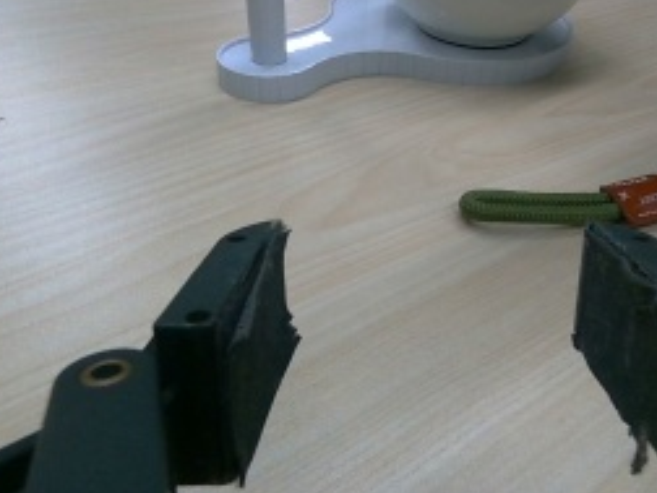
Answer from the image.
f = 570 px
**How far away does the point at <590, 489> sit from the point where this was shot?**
15.1 centimeters

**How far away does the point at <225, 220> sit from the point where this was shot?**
23.3 centimeters

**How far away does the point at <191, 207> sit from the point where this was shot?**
23.9 centimeters

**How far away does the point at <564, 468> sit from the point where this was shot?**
15.5 centimeters

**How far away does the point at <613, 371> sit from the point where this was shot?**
8.6 centimeters

